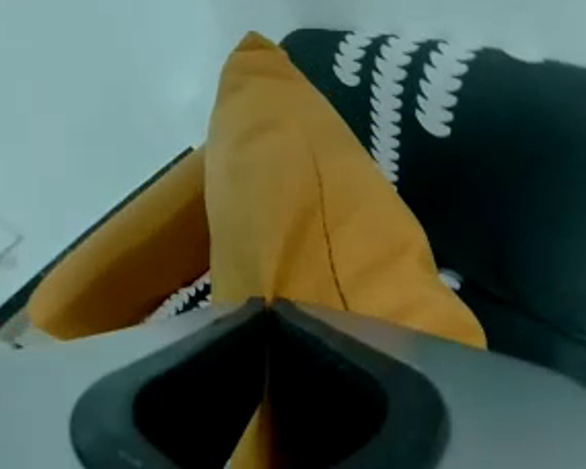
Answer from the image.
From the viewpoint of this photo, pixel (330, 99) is 0.414 m away.
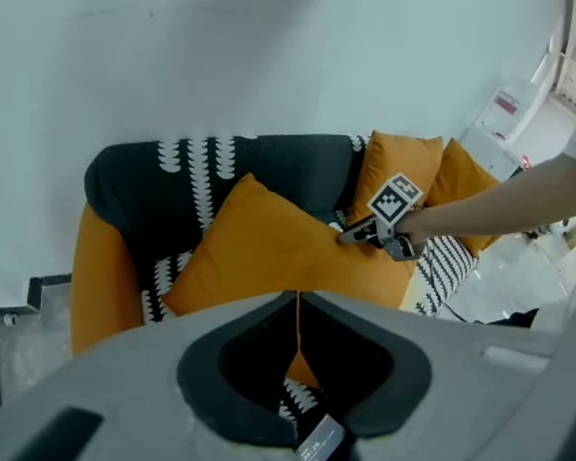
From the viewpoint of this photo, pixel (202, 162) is 0.450 m away.
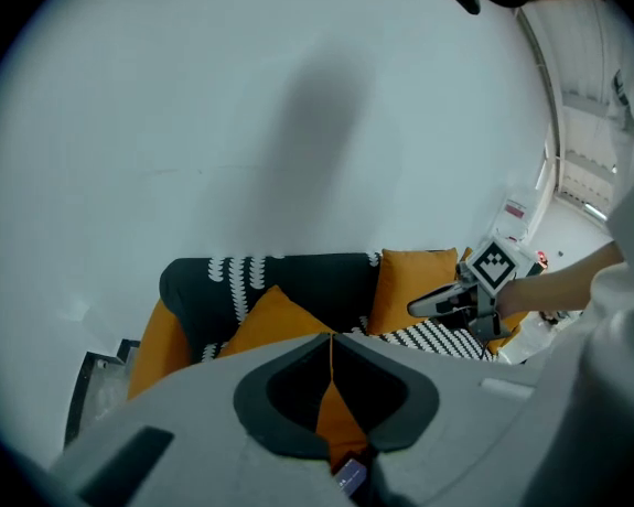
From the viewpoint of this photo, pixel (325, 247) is 0.627 m away.
